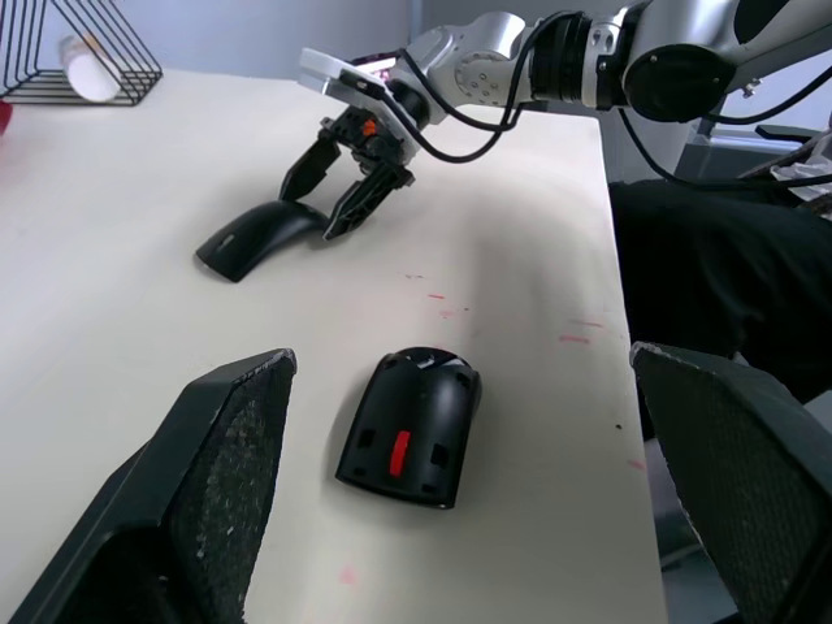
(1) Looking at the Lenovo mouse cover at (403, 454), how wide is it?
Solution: 6 cm
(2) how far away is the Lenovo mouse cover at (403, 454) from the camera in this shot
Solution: 24 cm
